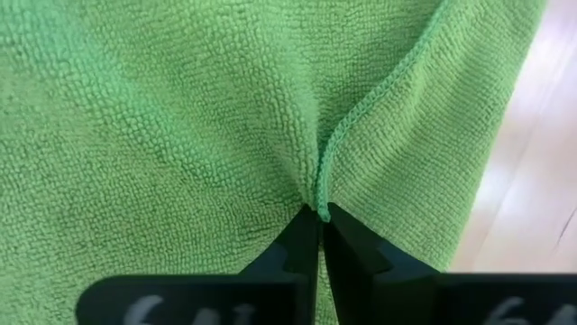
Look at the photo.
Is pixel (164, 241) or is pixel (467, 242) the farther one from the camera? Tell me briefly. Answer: Looks like pixel (467, 242).
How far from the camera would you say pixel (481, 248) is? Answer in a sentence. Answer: The depth is 146 millimeters.
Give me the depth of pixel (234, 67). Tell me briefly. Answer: Roughly 97 millimeters from the viewpoint.
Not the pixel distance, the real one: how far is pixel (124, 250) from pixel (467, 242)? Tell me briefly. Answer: Roughly 152 millimeters.
